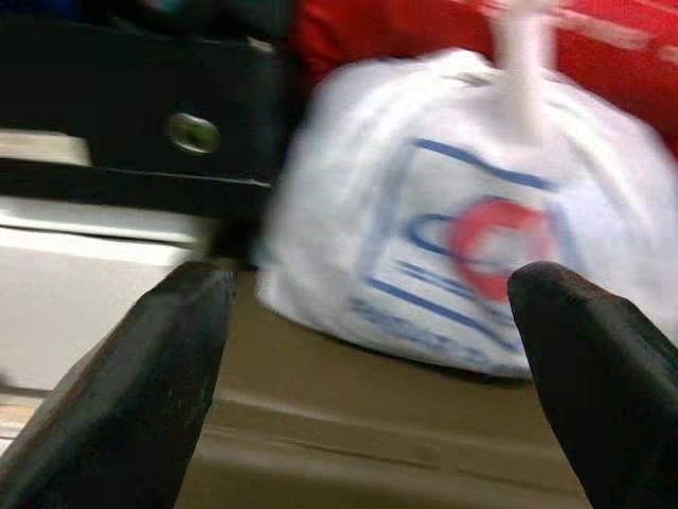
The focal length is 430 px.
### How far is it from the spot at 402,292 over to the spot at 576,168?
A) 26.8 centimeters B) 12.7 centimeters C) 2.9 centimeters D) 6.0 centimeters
B

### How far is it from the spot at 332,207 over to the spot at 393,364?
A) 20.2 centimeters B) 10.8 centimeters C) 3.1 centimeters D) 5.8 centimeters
B

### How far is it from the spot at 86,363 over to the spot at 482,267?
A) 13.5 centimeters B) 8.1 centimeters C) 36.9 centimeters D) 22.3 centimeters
D

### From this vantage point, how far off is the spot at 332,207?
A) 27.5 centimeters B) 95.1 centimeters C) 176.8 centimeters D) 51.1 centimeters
A

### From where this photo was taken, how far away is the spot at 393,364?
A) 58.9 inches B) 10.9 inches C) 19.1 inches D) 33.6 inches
B

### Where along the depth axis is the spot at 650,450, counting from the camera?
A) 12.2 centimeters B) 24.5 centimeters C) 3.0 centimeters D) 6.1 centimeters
D

